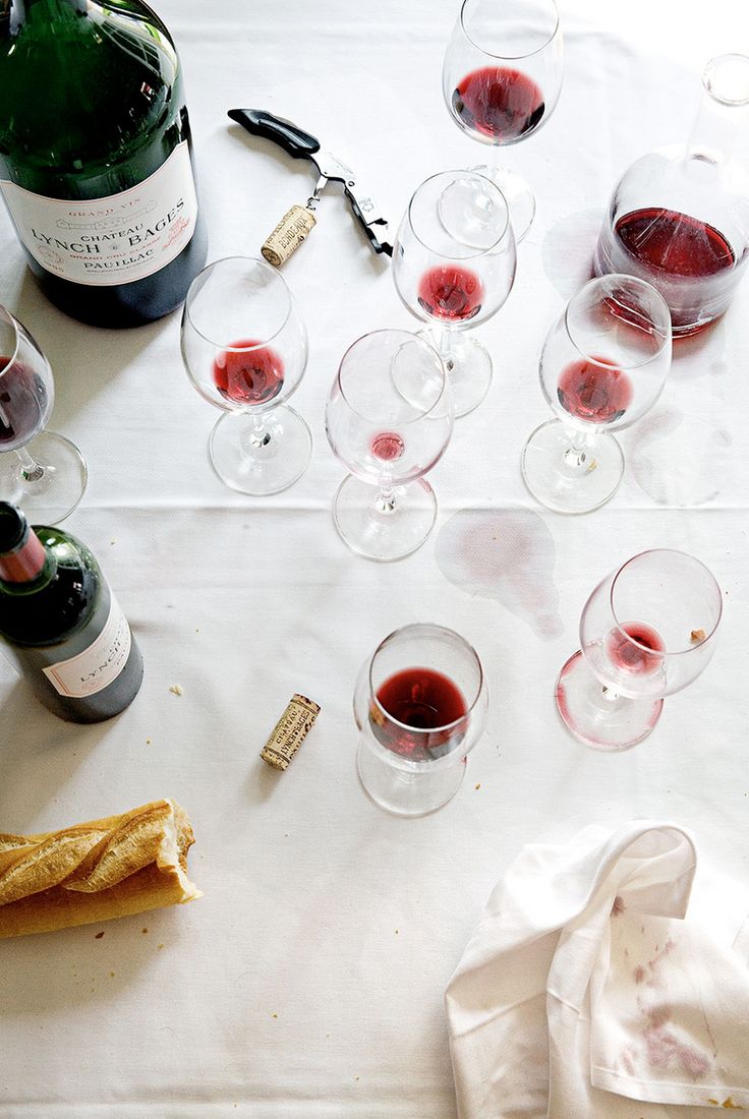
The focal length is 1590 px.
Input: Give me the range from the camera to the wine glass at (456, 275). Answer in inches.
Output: 37.1
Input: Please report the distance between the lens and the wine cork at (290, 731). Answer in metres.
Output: 0.918
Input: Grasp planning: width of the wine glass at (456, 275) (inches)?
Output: 2.9
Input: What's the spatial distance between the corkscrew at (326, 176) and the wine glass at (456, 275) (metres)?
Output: 0.156
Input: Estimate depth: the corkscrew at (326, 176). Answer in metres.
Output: 1.048
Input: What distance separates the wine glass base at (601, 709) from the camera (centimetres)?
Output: 93.5
